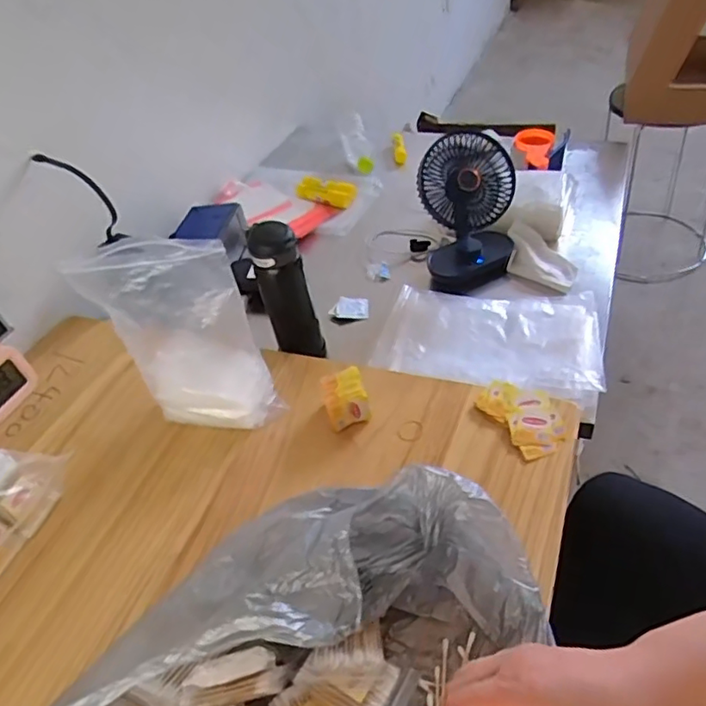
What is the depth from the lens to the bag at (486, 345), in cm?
85.6
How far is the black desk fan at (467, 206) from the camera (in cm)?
94.1
